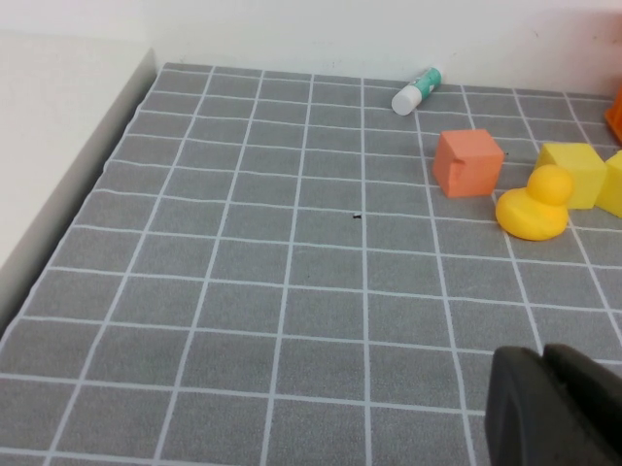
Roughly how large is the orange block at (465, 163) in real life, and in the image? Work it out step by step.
Actual size ≈ 5.1 cm
Edges: (433, 163), (501, 163)
Apparent size = 501 - 433 = 68 px
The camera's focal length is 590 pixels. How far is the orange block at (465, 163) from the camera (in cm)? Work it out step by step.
Depth = focal length · actual size / apparent size = 590 · 5.1 / 68 = 44.2 cm
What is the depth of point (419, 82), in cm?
55.4
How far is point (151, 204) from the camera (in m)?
0.427
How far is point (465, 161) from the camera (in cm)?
42.3
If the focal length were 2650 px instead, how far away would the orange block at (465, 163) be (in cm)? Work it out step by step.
Depth = focal length · actual size / apparent size = 2650 · 5.1 / 68 = 198.7 cm
